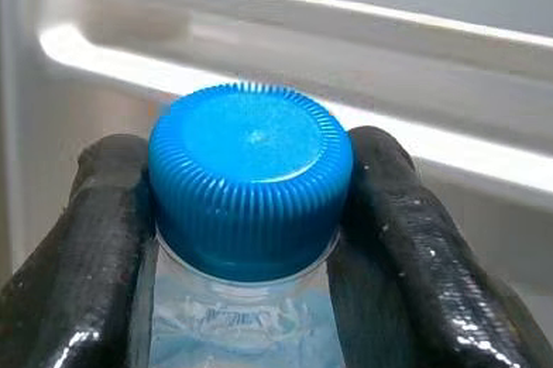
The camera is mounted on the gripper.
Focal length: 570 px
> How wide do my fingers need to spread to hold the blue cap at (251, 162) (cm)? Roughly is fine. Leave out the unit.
3
